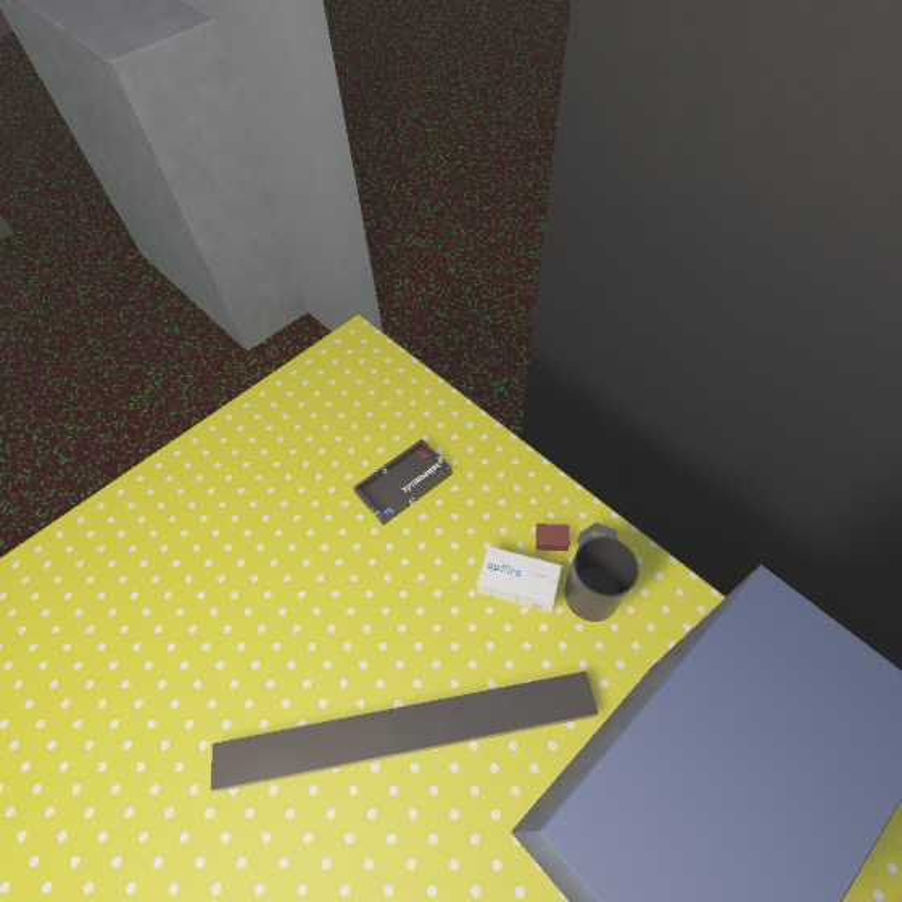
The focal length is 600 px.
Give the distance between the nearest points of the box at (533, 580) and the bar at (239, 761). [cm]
5.3 centimeters.
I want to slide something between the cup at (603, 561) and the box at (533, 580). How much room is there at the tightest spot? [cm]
0.6 centimeters.
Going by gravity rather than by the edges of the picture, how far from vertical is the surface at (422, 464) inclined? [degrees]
89°.
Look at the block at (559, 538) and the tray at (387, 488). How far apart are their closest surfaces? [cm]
9.6 centimeters.
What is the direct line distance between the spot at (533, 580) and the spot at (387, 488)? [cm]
16.4 centimeters.
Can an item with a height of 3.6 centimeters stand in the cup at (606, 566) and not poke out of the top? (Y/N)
Y.
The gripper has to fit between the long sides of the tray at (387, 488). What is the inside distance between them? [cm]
3.8 centimeters.
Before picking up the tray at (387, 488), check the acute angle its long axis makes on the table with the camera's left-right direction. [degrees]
40°.
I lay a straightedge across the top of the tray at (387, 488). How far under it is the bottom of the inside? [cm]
0.9 centimeters.
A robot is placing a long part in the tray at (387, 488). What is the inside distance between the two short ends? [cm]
7.6 centimeters.
